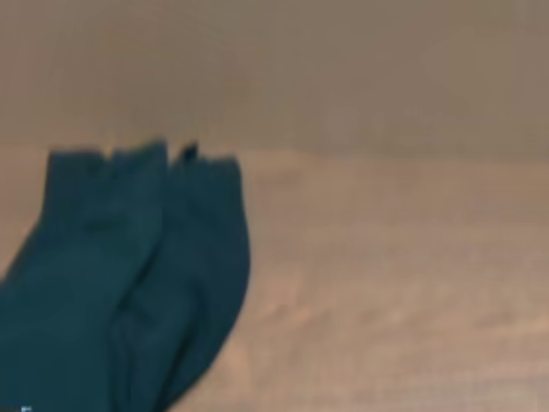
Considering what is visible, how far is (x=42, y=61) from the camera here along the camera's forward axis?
613mm

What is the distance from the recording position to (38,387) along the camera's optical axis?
31.4cm

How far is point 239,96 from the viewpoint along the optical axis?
0.607 metres

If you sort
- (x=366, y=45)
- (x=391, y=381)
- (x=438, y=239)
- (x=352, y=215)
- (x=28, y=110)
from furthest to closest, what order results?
(x=28, y=110) > (x=366, y=45) > (x=352, y=215) > (x=438, y=239) > (x=391, y=381)

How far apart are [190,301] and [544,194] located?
32.7 cm

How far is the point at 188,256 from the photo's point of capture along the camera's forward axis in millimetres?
440

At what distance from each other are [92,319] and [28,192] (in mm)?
234

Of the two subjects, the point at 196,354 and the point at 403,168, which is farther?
the point at 403,168

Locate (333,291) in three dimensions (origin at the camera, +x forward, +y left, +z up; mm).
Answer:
(420, -40, -57)

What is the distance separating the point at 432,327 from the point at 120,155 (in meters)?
0.332

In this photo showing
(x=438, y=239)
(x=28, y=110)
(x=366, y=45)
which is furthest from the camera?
(x=28, y=110)

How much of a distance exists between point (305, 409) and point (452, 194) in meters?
0.278

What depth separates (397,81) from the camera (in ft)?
1.894

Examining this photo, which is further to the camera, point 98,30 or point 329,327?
point 98,30

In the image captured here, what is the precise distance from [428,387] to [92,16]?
43.5cm

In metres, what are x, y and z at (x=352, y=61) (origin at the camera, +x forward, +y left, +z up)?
(0.572, -0.072, 0.130)

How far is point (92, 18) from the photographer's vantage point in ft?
1.916

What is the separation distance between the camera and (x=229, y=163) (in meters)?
0.582

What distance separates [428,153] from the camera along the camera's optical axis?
2.012 ft

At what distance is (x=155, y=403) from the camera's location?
320 mm

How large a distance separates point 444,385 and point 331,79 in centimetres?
32.9

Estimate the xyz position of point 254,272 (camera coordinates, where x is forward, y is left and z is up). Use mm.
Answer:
(446, 12, -46)

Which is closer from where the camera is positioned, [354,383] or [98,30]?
[354,383]
